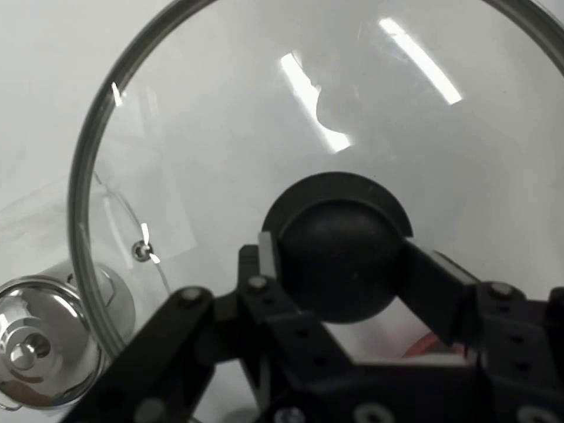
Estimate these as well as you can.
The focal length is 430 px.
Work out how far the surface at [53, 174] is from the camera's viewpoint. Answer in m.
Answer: Somewhere near 0.361 meters.
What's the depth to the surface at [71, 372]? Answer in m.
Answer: The camera is 0.284 meters from the surface at [71, 372].
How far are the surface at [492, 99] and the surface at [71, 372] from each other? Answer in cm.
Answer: Around 34.9 centimeters, point to point.
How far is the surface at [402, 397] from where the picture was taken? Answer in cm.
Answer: Estimated at 8.7 centimeters.
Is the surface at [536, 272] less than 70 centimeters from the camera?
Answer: Yes.
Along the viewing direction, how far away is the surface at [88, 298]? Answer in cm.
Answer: Estimated at 20.8 centimeters.
